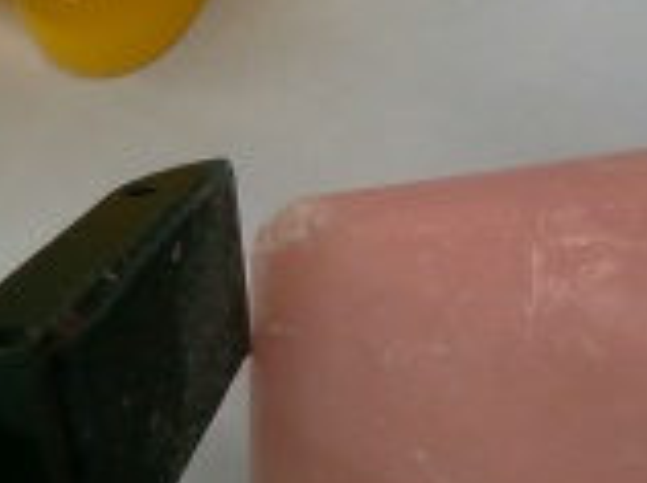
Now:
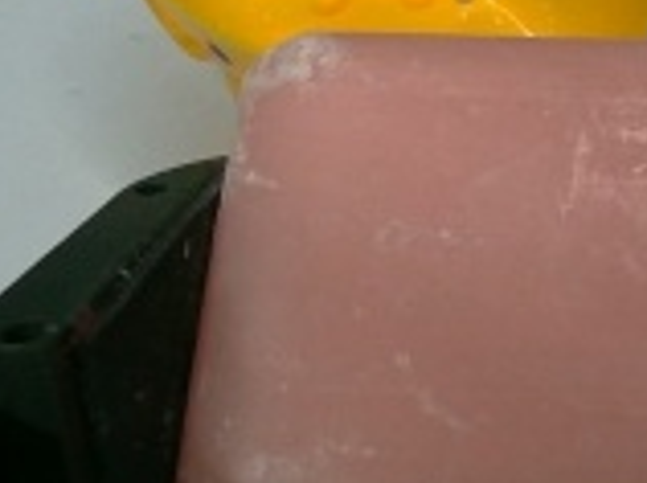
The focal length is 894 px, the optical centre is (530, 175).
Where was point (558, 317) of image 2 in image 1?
moved
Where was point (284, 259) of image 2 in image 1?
moved
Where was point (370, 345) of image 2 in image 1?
moved
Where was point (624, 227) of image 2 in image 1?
moved
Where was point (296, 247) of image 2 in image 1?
moved
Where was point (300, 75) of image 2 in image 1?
moved
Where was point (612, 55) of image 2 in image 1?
moved
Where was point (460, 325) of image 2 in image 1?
moved
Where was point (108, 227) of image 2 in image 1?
on the gripper
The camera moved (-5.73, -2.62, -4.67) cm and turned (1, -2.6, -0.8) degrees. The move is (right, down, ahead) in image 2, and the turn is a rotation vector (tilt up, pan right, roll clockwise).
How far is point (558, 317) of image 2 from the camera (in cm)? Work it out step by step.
Match in image 1: it moved, so can't triangulate
Estimated depth ≈ 7.4 cm
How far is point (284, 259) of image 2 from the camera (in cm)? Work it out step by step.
Match in image 1: it moved, so can't triangulate
Estimated depth ≈ 7.6 cm
